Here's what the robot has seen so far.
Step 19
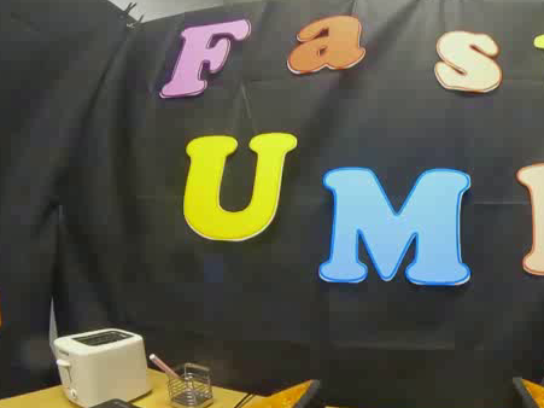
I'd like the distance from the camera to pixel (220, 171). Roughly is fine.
Around 110 centimeters.
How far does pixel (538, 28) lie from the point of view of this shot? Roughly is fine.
Around 89 centimeters.
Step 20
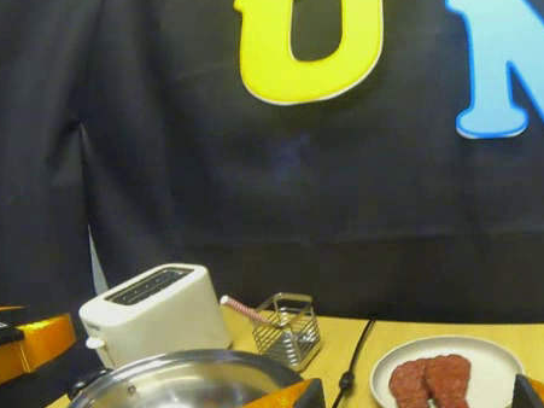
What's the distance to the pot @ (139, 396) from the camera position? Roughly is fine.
Around 37 centimeters.
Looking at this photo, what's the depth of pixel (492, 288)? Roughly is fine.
Around 59 centimeters.
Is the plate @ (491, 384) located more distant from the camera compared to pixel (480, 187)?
No.
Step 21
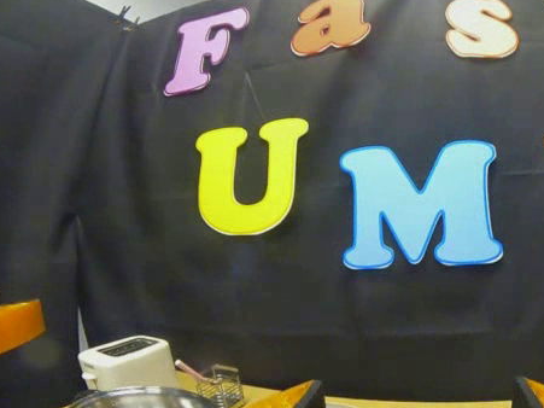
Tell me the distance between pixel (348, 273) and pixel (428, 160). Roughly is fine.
Around 35 centimeters.
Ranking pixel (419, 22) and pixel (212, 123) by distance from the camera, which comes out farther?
Pixel (212, 123).
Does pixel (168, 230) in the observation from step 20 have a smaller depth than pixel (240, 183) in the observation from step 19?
Yes.
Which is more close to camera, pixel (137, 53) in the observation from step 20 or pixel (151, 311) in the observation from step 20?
Pixel (151, 311) in the observation from step 20.
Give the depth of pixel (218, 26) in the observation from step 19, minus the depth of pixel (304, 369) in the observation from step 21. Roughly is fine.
40 centimeters.
